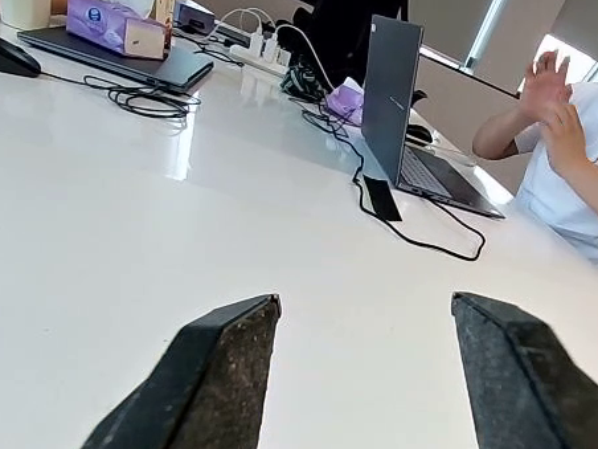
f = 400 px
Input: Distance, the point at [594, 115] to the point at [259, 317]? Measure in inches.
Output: 39.7
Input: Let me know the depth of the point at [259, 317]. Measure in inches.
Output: 3.5
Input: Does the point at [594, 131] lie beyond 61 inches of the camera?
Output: No
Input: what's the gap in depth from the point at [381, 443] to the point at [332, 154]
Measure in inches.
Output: 20.5
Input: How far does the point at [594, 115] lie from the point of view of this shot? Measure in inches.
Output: 32.5
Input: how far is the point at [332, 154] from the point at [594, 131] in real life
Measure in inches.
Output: 22.6
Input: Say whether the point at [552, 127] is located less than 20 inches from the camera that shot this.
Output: No
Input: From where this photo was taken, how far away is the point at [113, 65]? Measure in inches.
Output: 28.0
